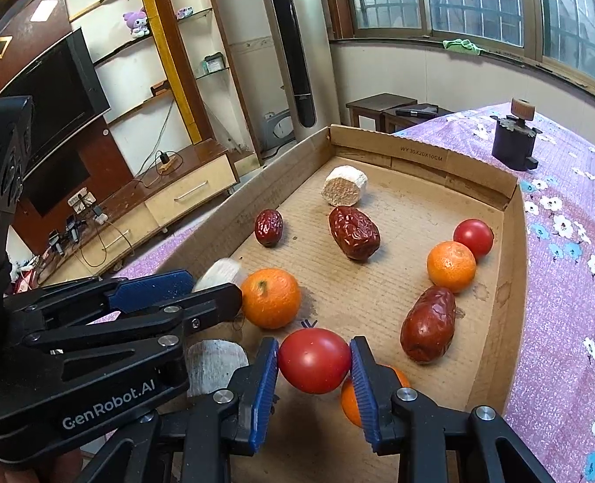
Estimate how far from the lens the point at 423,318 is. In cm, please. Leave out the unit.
12.0
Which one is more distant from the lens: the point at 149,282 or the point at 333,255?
point at 333,255
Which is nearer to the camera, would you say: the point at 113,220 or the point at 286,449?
point at 286,449
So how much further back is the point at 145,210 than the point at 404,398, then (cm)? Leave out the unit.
137.3
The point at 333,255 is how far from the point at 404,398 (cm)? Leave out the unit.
13.1
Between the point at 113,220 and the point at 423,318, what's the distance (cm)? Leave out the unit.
168.8
